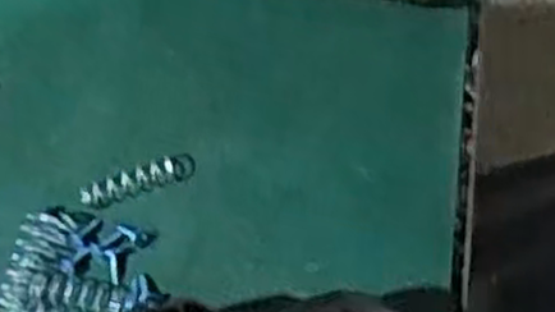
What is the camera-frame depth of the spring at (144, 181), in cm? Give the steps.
Edge pixels: (80, 200), (195, 161)
True size across the line of sight ~ 4.7 cm
Apparent size = sqrt((195 - 80)**2 + (200 - 161)**2) = 121 px
Focal length ~ 1030 px
Depth = focal length * true size / apparent size = 1030 * 4.7 / 121 = 40.0 cm
